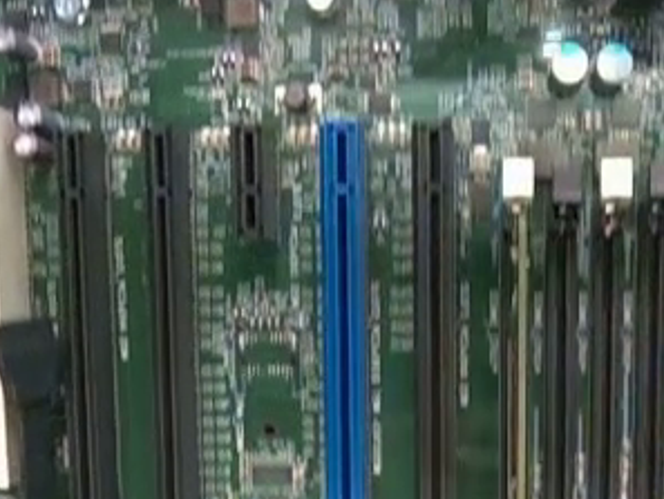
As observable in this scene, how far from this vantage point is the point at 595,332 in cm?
19.5

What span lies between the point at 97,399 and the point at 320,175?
0.074 meters

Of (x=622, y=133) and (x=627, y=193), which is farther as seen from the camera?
(x=622, y=133)

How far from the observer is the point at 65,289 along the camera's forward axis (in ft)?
0.701

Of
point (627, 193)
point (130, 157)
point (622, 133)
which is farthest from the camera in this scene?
point (130, 157)

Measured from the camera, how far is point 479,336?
0.202 metres

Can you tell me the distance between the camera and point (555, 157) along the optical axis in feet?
0.627

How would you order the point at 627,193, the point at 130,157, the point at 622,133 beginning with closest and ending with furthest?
the point at 627,193 → the point at 622,133 → the point at 130,157

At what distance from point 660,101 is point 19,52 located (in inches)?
5.74

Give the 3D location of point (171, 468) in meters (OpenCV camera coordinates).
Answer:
(-0.038, 0.052, 0.209)

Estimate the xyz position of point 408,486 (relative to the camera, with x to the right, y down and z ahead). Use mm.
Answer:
(18, 56, 204)

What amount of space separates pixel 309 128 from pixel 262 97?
13mm

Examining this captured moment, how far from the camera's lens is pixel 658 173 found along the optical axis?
0.585 feet

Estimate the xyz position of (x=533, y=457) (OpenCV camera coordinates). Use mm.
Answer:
(46, 48, 197)

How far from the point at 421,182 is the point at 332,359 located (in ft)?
0.146

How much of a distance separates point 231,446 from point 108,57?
96 mm

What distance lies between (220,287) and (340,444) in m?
0.047

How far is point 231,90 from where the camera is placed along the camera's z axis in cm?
21.4

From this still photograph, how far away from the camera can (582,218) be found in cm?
19.4

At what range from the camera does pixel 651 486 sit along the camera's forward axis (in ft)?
0.630

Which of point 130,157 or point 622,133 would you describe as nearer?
point 622,133

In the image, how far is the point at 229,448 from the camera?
21.2 centimetres

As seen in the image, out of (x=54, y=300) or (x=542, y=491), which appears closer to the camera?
(x=542, y=491)
